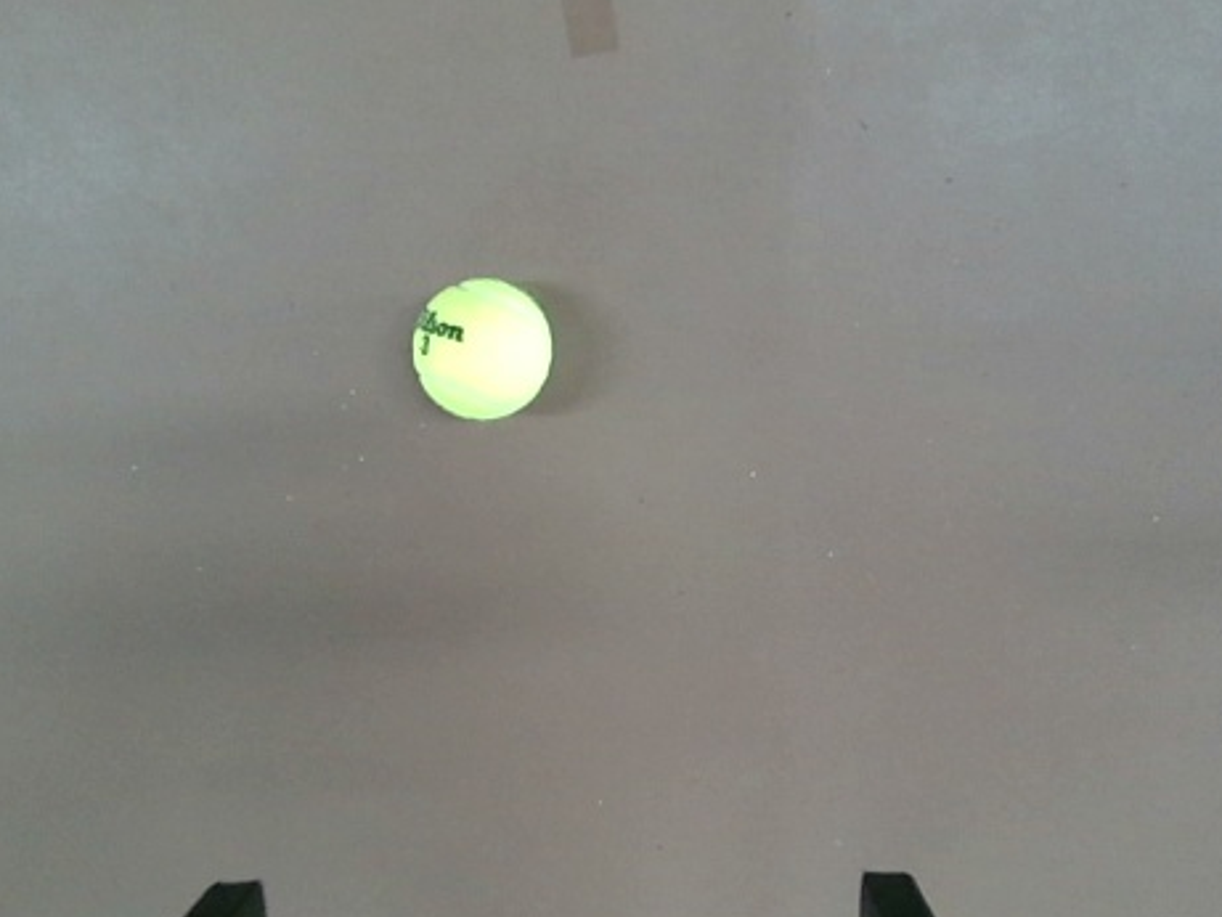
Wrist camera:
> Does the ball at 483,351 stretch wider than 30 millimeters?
Yes
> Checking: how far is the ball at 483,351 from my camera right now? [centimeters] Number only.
48.1
